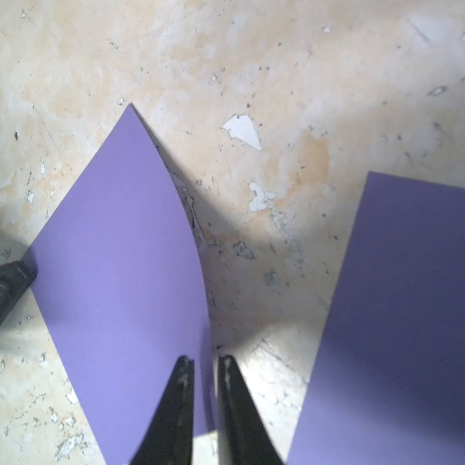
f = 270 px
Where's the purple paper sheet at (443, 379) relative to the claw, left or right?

right

